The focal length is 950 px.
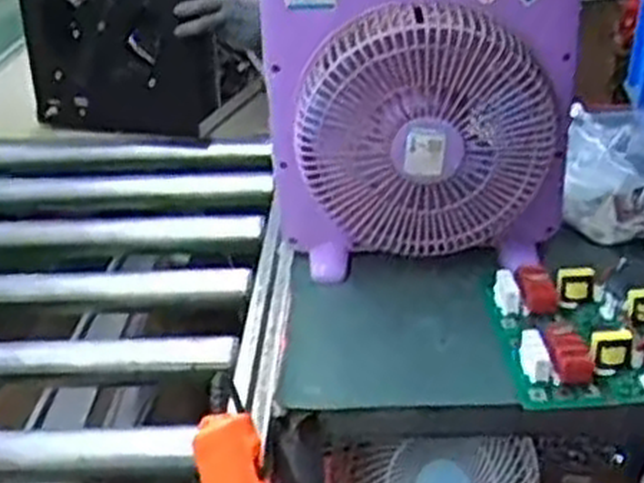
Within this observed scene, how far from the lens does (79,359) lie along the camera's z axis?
38.94 inches

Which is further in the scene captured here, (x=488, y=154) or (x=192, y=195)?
(x=192, y=195)

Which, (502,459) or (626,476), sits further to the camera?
(626,476)

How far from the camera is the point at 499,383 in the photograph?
82.5 centimetres

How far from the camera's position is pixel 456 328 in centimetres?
88.7

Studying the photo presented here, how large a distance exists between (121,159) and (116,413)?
0.39 meters

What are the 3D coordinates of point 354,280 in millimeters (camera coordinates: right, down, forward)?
(34, 40, 988)

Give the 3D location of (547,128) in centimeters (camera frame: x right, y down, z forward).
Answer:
(21.8, -10.9, 90.8)

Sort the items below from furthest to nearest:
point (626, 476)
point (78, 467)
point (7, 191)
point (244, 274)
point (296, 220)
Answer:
point (7, 191) > point (626, 476) > point (244, 274) > point (296, 220) > point (78, 467)

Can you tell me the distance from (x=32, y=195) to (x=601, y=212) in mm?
803

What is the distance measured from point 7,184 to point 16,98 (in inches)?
6.10

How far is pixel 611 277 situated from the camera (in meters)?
0.92

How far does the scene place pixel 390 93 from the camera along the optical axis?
887 mm

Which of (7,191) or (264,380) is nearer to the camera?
(264,380)

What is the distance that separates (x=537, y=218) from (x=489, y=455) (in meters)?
0.25

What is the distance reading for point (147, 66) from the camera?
1376 mm

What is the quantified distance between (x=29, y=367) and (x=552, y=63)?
24.10 inches

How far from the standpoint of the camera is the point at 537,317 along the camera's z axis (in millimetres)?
909

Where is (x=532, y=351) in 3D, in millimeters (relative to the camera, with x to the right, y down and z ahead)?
(185, 97, 827)

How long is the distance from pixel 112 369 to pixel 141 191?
408 millimetres

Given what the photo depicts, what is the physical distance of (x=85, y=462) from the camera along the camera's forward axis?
0.88 metres

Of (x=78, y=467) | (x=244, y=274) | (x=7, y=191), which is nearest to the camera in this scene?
(x=78, y=467)

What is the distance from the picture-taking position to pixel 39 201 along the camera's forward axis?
1376mm
